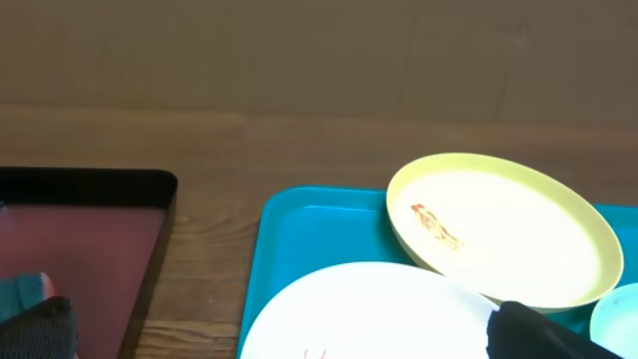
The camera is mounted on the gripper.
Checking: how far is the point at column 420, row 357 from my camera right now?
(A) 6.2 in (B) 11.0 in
(B)

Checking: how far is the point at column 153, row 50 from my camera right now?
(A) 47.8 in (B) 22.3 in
(B)

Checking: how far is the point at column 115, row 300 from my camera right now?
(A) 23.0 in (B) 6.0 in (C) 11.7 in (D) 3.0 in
(C)

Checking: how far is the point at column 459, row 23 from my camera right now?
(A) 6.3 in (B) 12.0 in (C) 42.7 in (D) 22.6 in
(D)

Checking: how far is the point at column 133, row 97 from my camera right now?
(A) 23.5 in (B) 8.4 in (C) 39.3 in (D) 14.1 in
(A)

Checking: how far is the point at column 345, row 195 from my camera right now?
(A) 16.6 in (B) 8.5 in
(A)

